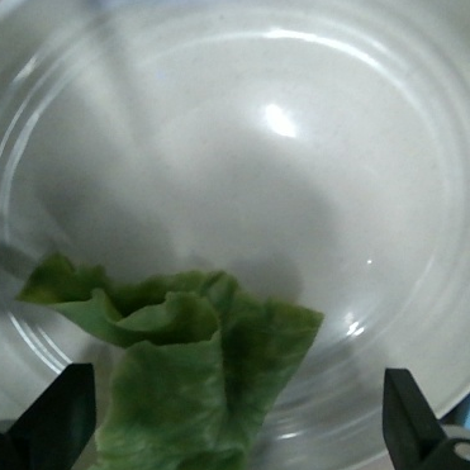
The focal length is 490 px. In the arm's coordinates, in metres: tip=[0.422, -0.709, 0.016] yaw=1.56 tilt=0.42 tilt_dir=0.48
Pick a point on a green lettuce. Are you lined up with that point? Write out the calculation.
Green lettuce: at (193, 404)
Going straight down, the gripper lands at: (235, 367)
Gap right in the picture ≈ -0.016 m
Gap up in the picture ≈ -0.001 m
Picture right, in the arm's axes = (cos(yaw), sin(yaw)) = (cos(1.56), sin(1.56)) = (0.011, 1.000)
Picture up, in the arm's axes = (-sin(yaw), cos(yaw)) = (-1.000, 0.011)
Move = gap right * picture right + gap up * picture up = -0.016 * (0.011, 1.000) + (-0.001) * (-1.000, 0.011) = (0.001, -0.016) m
New position = tip + move = (0.422, -0.709) + (0.001, -0.016) = (0.423, -0.725) m
Distance to move = sqrt(0.001^2 + (-0.016)^2) = 0.016 m
Lined up (within 0.02 m)? 0.016 < 0.02, so yes
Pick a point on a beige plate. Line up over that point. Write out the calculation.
Beige plate: at (243, 86)
Going straight down, the gripper lands at: (235, 367)
Gap right in the picture ≈ 0.009 m
Gap up in the picture ≈ 0.096 m
Picture right, in the arm's axes = (cos(yaw), sin(yaw)) = (cos(1.56), sin(1.56)) = (0.011, 1.000)
Picture up, in the arm's axes = (-sin(yaw), cos(yaw)) = (-1.000, 0.011)
Move = gap right * picture right + gap up * picture up = 0.009 * (0.011, 1.000) + 0.096 * (-1.000, 0.011) = (-0.096, 0.010) m
New position = tip + move = (0.422, -0.709) + (-0.096, 0.010) = (0.326, -0.699) m
Distance to move = sqrt((-0.096)^2 + 0.010^2) = 0.097 m
Lined up already (within 0.02 m)? 0.097 >= 0.02, so no
